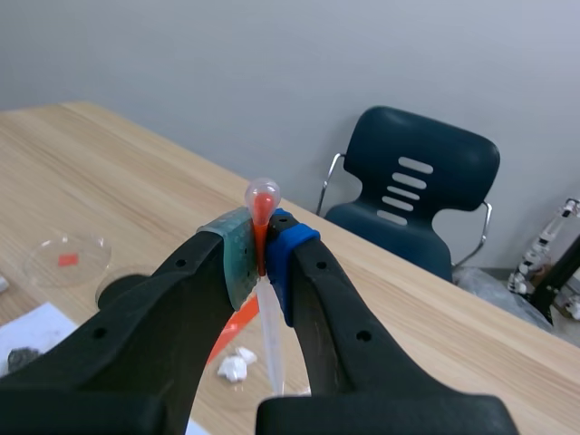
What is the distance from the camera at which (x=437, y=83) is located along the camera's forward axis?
100.7 centimetres

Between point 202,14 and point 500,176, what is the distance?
105.2 centimetres

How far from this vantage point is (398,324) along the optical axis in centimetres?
47.0

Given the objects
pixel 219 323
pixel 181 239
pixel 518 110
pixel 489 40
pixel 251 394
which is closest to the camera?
pixel 219 323

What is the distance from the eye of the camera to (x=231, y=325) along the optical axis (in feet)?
1.339

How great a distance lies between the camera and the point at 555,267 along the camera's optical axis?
145.9cm

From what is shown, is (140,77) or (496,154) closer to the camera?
(496,154)

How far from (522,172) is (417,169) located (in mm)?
420

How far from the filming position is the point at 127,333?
6.4 centimetres

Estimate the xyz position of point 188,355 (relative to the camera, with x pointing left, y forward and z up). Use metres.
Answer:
(0.026, 0.084, -0.033)

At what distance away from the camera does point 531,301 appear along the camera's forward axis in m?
1.572

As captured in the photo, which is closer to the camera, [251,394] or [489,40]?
[251,394]

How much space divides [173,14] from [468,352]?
1026 millimetres

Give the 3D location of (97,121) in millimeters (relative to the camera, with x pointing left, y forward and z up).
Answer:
(432, 766, 205)

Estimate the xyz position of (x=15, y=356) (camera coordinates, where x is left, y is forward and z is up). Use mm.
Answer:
(251, 313, -126)

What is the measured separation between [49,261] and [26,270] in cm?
2.4

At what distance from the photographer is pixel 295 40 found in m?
0.970

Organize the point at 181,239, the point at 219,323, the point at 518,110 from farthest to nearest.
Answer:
1. the point at 518,110
2. the point at 181,239
3. the point at 219,323

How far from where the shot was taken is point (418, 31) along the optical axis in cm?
93.7

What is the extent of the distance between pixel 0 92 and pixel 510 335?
1455mm

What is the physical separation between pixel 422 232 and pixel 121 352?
1167 millimetres

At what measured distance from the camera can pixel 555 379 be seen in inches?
17.85

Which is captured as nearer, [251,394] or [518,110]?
[251,394]
